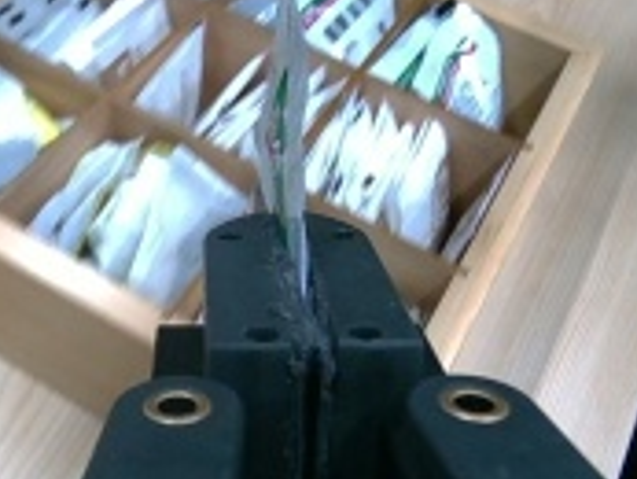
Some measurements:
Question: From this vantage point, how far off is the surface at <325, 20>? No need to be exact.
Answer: about 342 millimetres

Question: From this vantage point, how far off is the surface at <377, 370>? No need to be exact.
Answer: about 86 millimetres

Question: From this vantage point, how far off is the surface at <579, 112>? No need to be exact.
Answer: about 452 millimetres

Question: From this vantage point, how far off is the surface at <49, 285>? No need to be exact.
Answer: about 234 millimetres

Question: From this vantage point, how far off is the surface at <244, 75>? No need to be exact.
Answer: about 330 millimetres

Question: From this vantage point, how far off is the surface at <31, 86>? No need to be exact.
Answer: about 301 millimetres

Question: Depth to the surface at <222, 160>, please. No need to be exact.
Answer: about 279 millimetres

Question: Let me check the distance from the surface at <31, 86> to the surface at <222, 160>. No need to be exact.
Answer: about 85 millimetres

